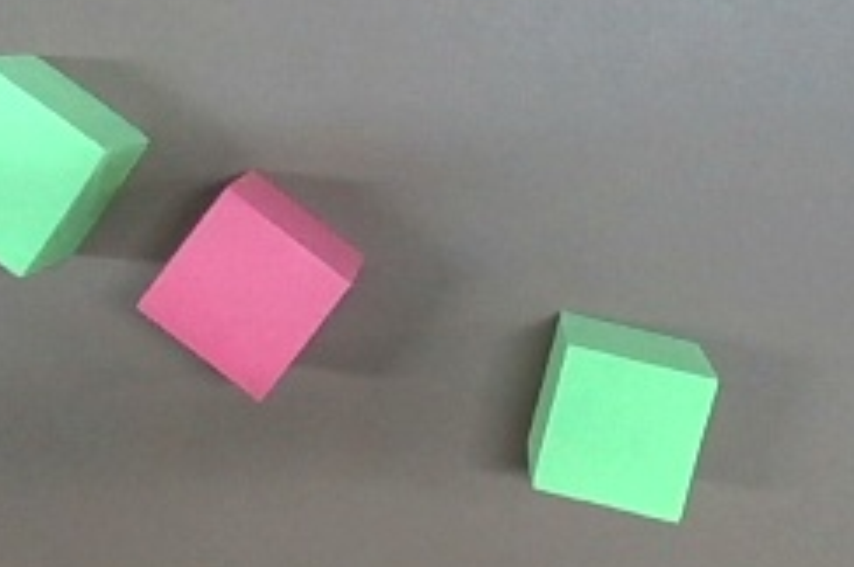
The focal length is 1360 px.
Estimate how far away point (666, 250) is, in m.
0.567
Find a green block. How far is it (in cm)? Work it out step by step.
Position in the image: (628, 393)
Edges: (601, 502), (644, 329)
Size in the image = √((644 - 601)² + (502 - 329)²) = 178 px
Real size ≈ 7.2 cm
Depth = focal length × real size / size in the image = 1360 × 7.2 / 178 = 55.0 cm
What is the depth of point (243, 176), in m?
0.538
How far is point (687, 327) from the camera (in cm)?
57.3
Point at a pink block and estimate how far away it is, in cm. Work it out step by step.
Position in the image: (260, 271)
Edges: (191, 236), (316, 332)
Size in the image = √((316 - 191)² + (332 - 236)²) = 158 px
Real size ≈ 5.9 cm
Depth = focal length × real size / size in the image = 1360 × 5.9 / 158 = 50.8 cm
